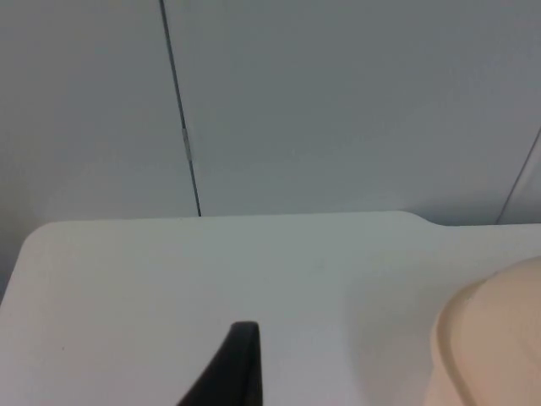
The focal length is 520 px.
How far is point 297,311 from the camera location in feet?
1.904

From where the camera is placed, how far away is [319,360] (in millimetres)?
540

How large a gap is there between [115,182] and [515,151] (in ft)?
1.554

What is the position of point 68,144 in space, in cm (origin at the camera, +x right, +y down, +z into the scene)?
(-22.5, -7.5, 57.2)

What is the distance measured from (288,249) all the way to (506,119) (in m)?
0.288

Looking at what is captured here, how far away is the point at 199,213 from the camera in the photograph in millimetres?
673

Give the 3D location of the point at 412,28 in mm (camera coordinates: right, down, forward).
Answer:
(130, -172, 488)

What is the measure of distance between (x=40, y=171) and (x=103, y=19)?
0.218 m

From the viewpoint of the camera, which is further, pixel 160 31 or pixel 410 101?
pixel 410 101

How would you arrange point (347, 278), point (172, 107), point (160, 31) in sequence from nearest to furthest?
point (160, 31)
point (172, 107)
point (347, 278)

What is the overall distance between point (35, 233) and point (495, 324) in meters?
0.550

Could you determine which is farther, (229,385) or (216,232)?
(216,232)

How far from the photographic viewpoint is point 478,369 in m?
0.367

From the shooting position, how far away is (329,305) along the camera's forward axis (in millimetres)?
585

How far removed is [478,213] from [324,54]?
33.7 cm

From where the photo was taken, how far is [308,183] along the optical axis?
2.087 feet

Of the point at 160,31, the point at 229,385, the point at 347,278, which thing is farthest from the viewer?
the point at 347,278

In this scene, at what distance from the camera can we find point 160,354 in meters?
0.545

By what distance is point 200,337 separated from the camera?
22.01 inches

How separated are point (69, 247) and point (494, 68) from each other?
0.526m

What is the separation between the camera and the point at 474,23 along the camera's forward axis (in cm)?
48.8

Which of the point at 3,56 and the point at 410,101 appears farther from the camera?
the point at 410,101

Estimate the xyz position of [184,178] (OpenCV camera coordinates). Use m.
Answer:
(-0.107, -0.040, 0.620)
